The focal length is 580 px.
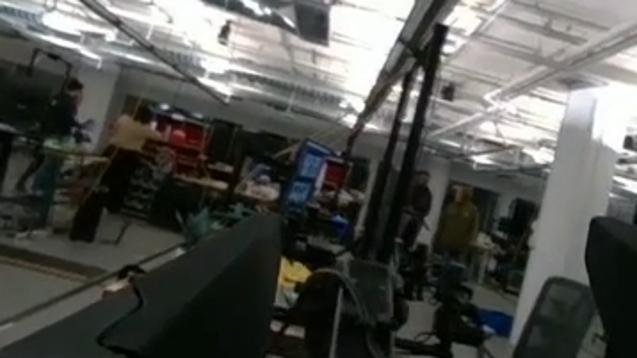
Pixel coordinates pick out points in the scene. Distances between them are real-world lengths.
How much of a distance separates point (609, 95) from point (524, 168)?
44.03 inches

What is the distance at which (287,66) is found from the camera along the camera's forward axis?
5.843 metres

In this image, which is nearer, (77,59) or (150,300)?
(150,300)

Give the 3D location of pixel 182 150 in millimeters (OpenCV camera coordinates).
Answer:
(-1314, -287, 5871)

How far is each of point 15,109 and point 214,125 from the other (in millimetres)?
1807

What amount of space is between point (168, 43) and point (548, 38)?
367.8cm

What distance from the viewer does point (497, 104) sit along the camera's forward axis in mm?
5483

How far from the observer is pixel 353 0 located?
185.75 inches

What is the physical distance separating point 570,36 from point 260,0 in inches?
105.68

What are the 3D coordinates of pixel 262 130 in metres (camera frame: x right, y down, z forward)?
(-0.542, -0.486, 5.875)

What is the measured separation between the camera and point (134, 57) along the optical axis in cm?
596.4

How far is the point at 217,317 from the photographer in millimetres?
78

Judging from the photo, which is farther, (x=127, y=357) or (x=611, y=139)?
(x=611, y=139)

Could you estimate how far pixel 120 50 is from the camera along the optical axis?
5959mm

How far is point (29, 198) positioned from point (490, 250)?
432.8 centimetres

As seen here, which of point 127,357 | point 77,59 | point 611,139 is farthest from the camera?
point 77,59

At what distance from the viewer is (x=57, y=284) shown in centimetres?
448.1

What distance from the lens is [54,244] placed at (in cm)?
539.3

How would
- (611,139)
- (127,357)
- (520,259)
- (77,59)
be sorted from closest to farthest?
(127,357)
(611,139)
(520,259)
(77,59)

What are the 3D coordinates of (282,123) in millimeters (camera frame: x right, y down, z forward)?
(-350, -559, 5884)

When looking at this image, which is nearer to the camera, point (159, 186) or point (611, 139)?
point (611, 139)

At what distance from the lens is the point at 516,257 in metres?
5.285

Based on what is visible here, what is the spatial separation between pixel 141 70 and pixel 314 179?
10.719 ft
